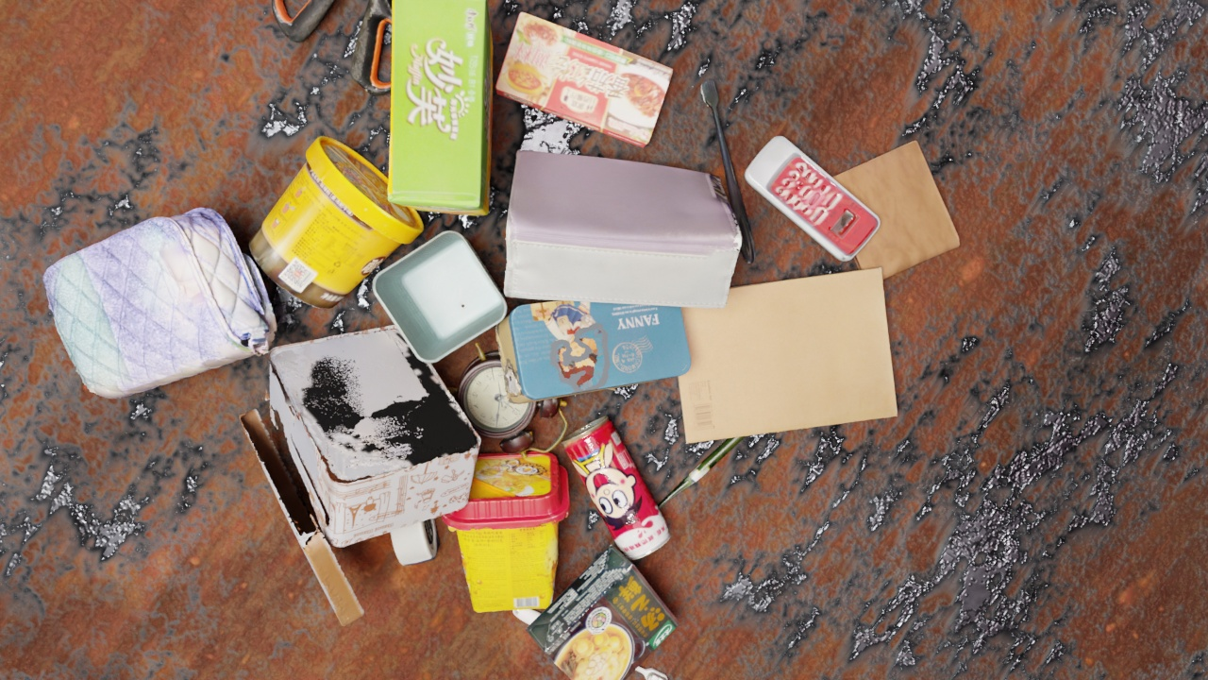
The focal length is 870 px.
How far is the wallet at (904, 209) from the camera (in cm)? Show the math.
Edge pixels: (869, 160), (915, 265)
Actual size ≈ 11.3 cm
Size in pixels = sqrt((915 - 869)^2 + (265 - 160)^2) = 115 px
Distance = focal length * actual size / size in pixels = 870 * 11.3 / 115 = 85.5 cm
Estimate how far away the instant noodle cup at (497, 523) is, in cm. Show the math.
Edge pixels: (504, 453), (504, 610)
Actual size ≈ 15.0 cm
Size in pixels = 610 - 453 = 157 px
Distance = focal length * actual size / size in pixels = 870 * 15.0 / 157 = 83.1 cm
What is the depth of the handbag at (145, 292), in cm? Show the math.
Edge pixels: (58, 334), (260, 271)
Actual size ≈ 18.5 cm
Size in pixels = sqrt((260 - 58)^2 + (334 - 271)^2) = 212 px
Distance = focal length * actual size / size in pixels = 870 * 18.5 / 212 = 75.9 cm
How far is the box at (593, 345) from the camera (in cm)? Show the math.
Edge pixels: (501, 360), (685, 328)
Actual size ≈ 17.3 cm
Size in pixels = sqrt((685 - 501)^2 + (360 - 328)^2) = 187 px
Distance = focal length * actual size / size in pixels = 870 * 17.3 / 187 = 80.5 cm
